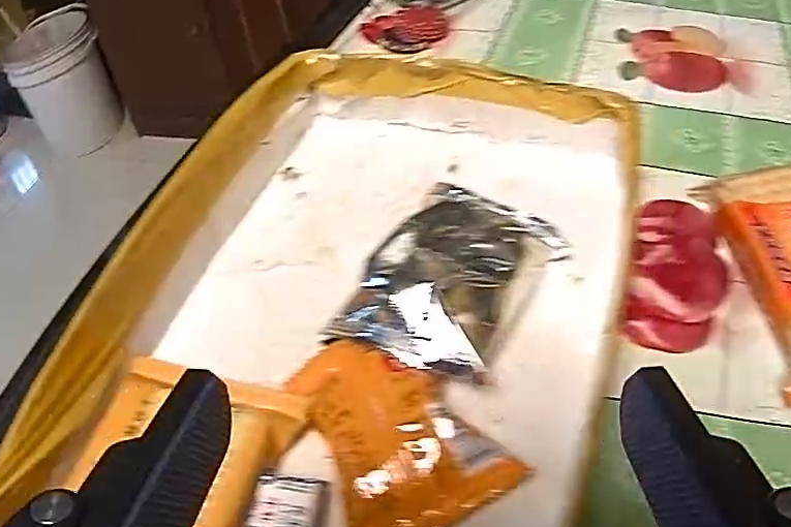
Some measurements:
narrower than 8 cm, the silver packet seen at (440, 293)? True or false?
true
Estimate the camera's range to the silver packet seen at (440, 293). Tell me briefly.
About 23.0 cm from the camera.
